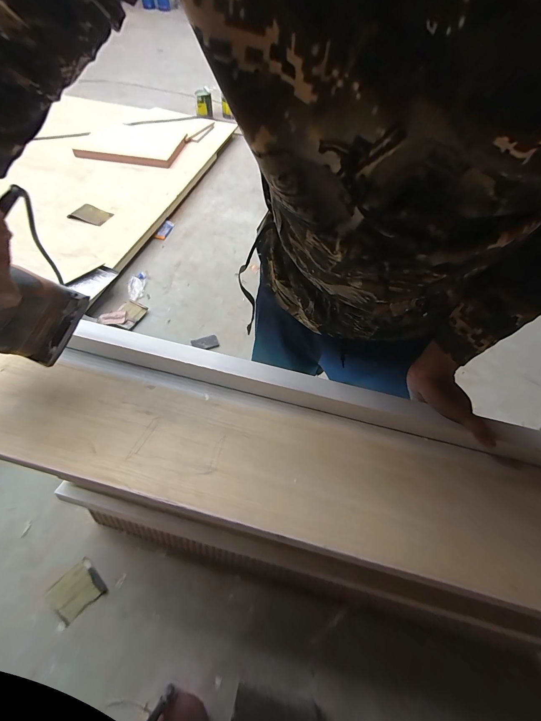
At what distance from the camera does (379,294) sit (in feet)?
1.065

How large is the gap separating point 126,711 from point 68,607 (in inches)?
10.82

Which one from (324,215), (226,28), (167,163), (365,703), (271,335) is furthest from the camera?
(167,163)

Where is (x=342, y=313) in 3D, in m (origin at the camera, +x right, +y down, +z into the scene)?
(0.110, -0.074, 0.436)

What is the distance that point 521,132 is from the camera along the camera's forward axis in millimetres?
150

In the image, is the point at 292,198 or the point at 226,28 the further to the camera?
the point at 292,198

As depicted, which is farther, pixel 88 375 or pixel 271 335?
pixel 271 335

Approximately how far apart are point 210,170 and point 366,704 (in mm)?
2600

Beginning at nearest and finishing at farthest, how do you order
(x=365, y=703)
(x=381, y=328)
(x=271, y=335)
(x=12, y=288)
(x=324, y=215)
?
(x=324, y=215)
(x=12, y=288)
(x=381, y=328)
(x=271, y=335)
(x=365, y=703)

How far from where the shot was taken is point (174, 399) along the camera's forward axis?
42.5cm

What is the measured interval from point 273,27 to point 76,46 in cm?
22.4

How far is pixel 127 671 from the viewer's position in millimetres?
770

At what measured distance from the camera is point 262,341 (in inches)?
24.14

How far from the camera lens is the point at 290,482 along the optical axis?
1.143ft

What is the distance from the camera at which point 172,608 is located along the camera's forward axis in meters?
0.860

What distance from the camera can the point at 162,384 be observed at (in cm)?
44.6

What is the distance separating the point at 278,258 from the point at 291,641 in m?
0.956

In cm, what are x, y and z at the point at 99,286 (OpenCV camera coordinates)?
(-77.7, -34.8, 135.4)

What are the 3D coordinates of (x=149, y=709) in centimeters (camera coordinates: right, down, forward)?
(-27.2, 78.3, 73.5)

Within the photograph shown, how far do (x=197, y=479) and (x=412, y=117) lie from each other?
0.376 metres

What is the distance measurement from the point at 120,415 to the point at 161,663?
77.3cm

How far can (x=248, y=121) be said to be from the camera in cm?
20.0
